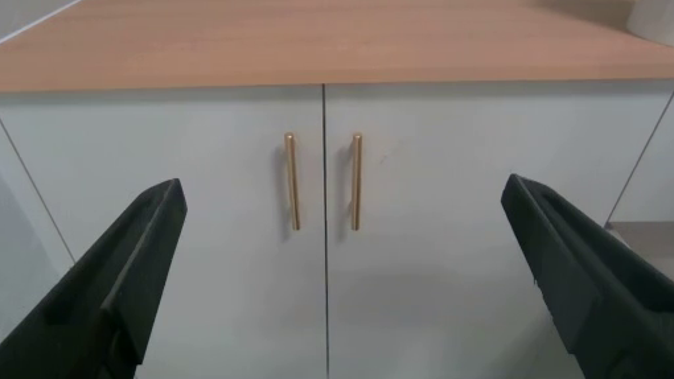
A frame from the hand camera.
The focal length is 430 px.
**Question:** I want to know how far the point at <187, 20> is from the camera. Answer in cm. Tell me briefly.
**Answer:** The camera is separated from the point at <187, 20> by 63.9 cm.

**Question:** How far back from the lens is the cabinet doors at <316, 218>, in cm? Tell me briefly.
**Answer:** From the viewpoint of this photo, the cabinet doors at <316, 218> is 60.0 cm away.

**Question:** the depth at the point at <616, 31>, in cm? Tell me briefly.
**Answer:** The point at <616, 31> has a depth from the camera of 57.9 cm.

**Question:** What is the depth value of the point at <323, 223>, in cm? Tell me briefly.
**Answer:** The point at <323, 223> is at a depth of 60.7 cm.

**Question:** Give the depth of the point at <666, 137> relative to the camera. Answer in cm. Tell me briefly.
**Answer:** Looking through the camera, the point at <666, 137> is about 54.0 cm away.

